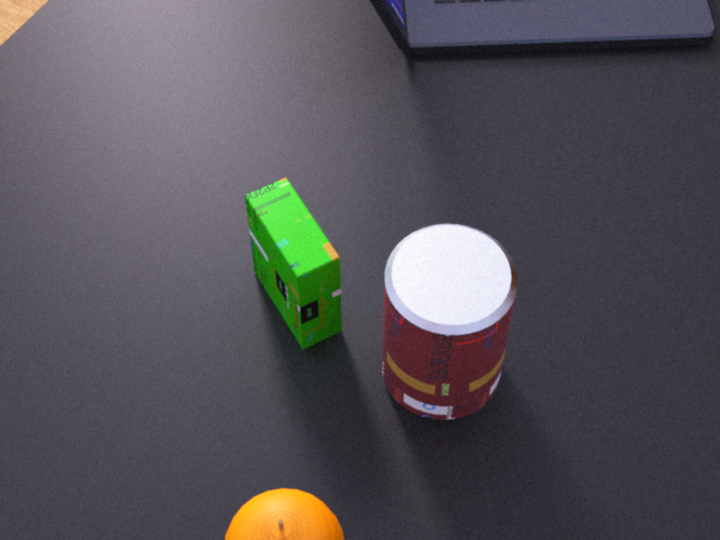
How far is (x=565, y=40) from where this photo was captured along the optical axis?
91.8cm

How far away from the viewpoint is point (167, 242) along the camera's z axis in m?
0.829

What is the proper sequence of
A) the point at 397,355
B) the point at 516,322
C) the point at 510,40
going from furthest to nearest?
1. the point at 510,40
2. the point at 516,322
3. the point at 397,355

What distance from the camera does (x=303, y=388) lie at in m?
0.768

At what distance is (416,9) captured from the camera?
3.064 feet

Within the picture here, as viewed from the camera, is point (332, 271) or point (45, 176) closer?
point (332, 271)

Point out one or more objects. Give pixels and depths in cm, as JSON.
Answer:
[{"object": "box", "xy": [295, 262], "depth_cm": 71.9}]

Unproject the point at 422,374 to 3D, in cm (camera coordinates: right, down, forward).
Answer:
(3.6, 6.0, 70.9)

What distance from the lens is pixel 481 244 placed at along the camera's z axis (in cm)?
69.4

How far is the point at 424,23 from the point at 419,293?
31.8 cm

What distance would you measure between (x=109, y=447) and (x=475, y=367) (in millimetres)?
227

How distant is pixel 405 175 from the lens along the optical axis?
0.861 meters

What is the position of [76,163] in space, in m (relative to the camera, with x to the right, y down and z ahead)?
(-0.199, -0.075, 0.867)

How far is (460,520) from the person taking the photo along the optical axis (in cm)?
72.0

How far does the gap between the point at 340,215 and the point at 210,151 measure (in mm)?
108

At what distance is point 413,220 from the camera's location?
2.754 ft

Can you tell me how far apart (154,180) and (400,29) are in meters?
0.210

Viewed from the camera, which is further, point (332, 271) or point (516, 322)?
point (516, 322)
